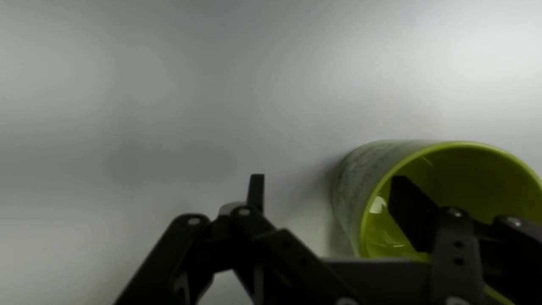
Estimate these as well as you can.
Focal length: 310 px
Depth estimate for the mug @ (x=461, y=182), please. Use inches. 7.3
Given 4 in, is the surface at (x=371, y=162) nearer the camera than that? No.
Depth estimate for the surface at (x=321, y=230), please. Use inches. 9.3
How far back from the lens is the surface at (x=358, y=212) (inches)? 6.0
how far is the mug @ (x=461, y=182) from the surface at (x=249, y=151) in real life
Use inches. 5.5
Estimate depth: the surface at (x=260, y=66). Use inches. 8.9
